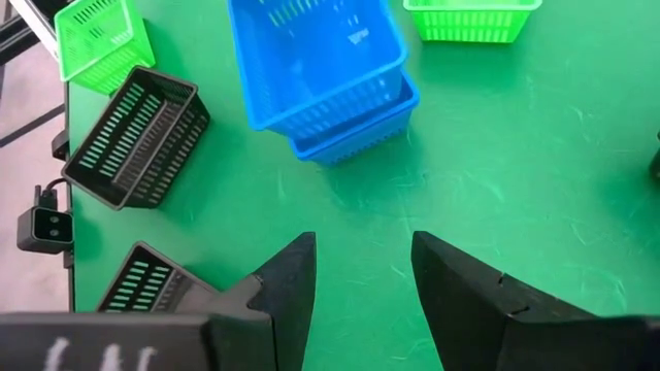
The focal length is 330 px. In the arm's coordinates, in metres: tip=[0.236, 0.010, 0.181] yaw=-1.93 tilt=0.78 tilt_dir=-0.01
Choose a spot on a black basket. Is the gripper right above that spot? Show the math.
Black basket: pixel (127, 161)
Going straight down, the gripper lands at: (416, 284)
Error right in the image ≈ -0.338 m
Error up in the image ≈ 0.154 m
Image right, in the arm's axes = (cos(yaw), sin(yaw)) = (cos(-1.93), sin(-1.93)) = (-0.352, -0.936)
Image up, in the arm's axes = (-sin(yaw), cos(yaw)) = (0.936, -0.352)
Move = error right × image right + error up × image up = -0.338 × (-0.352, -0.936) + 0.154 × (0.936, -0.352) = (0.263, 0.262) m
Target = tip + move = (0.236, 0.010) + (0.263, 0.262) = (0.499, 0.272) m
Distance to move = √(0.263² + 0.262²) = 0.371 m
Lined up (within 0.02 m)? 0.371 ≥ 0.02, so no
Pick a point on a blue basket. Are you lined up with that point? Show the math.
Blue basket: pixel (322, 52)
Going straight down, the gripper lands at: (416, 284)
Error right in the image ≈ -0.067 m
Error up in the image ≈ 0.219 m
Image right, in the arm's axes = (cos(yaw), sin(yaw)) = (cos(-1.93), sin(-1.93)) = (-0.352, -0.936)
Image up, in the arm's axes = (-sin(yaw), cos(yaw)) = (0.936, -0.352)
Move = error right × image right + error up × image up = -0.067 × (-0.352, -0.936) + 0.219 × (0.936, -0.352) = (0.229, -0.014) m
Target = tip + move = (0.236, 0.010) + (0.229, -0.014) = (0.465, -0.004) m
Distance to move = √(0.229² + (-0.014)²) = 0.229 m
Lined up (within 0.02 m)? 0.229 ≥ 0.02, so no
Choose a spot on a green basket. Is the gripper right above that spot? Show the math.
Green basket: pixel (470, 21)
Going straight down, the gripper lands at: (416, 284)
Error right in the image ≈ 0.071 m
Error up in the image ≈ 0.226 m
Image right, in the arm's axes = (cos(yaw), sin(yaw)) = (cos(-1.93), sin(-1.93)) = (-0.352, -0.936)
Image up, in the arm's axes = (-sin(yaw), cos(yaw)) = (0.936, -0.352)
Move = error right × image right + error up × image up = 0.071 × (-0.352, -0.936) + 0.226 × (0.936, -0.352) = (0.187, -0.146) m
Target = tip + move = (0.236, 0.010) + (0.187, -0.146) = (0.423, -0.136) m
Distance to move = √(0.187² + (-0.146)²) = 0.237 m
Lined up (within 0.02 m)? 0.237 ≥ 0.02, so no
